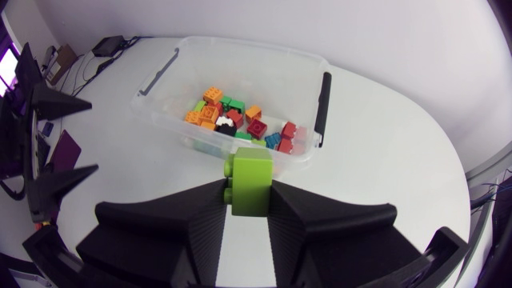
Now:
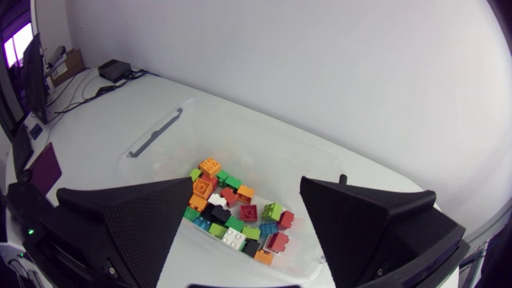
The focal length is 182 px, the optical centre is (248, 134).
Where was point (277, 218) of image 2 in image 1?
[280, 131]
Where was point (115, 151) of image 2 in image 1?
[126, 110]
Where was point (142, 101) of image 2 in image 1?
[141, 62]
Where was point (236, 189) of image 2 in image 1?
[240, 109]
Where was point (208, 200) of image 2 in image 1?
[216, 123]
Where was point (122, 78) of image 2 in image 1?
[117, 49]
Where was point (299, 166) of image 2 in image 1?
[291, 76]
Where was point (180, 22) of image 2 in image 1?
out of view
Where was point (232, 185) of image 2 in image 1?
[236, 106]
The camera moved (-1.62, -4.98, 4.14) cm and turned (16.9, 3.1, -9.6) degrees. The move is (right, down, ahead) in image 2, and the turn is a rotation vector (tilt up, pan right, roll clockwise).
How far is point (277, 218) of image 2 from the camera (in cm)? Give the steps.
Same point in image 1: (280, 131)
Lens distortion: too large to triangulate
Depth ≈ 30.8 cm
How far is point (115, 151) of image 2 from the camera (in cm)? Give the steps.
Same point in image 1: (126, 110)
Lens distortion: too large to triangulate
Depth ≈ 41.7 cm
